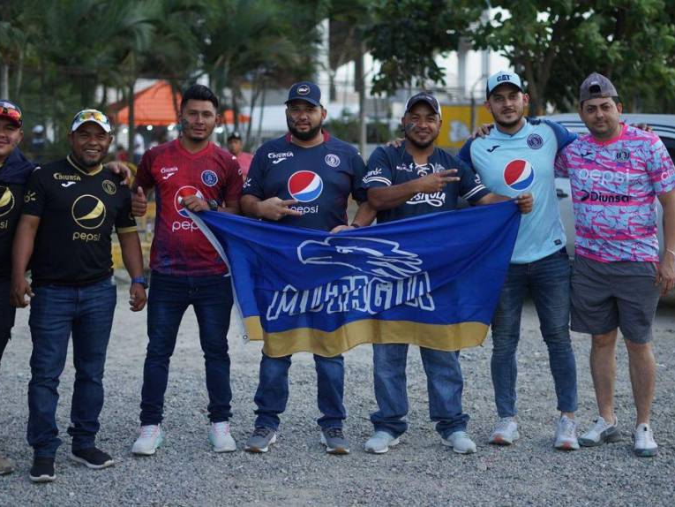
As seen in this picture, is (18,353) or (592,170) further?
(18,353)

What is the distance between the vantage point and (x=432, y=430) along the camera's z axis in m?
6.84

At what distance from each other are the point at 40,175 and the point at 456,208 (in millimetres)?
2386

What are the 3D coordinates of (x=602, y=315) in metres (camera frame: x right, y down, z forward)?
(1.54, 0.36, 6.40)

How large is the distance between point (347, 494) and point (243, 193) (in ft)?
6.08

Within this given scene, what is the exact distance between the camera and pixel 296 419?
7.11m

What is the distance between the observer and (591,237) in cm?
632

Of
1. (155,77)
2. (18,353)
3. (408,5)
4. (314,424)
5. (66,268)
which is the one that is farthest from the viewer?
(155,77)

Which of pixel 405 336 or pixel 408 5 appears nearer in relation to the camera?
pixel 405 336

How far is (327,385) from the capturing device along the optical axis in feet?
21.0

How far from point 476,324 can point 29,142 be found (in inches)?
529

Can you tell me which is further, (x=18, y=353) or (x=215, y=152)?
(x=18, y=353)

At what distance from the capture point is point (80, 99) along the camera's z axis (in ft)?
61.8

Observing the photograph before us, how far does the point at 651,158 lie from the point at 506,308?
119 centimetres

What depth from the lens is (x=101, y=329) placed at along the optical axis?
6.07 metres

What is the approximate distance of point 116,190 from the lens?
6093mm

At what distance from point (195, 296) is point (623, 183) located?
251 cm

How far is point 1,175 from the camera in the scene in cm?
586

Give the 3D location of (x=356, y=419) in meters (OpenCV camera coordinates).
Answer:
(0.13, 1.07, 7.13)

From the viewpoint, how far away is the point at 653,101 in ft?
79.2

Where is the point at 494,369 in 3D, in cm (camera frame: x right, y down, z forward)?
(93, 69, 653)

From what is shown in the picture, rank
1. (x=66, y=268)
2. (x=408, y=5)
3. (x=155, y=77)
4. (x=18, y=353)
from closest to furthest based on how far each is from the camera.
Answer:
(x=66, y=268), (x=18, y=353), (x=408, y=5), (x=155, y=77)

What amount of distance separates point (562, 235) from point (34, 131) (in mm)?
14056
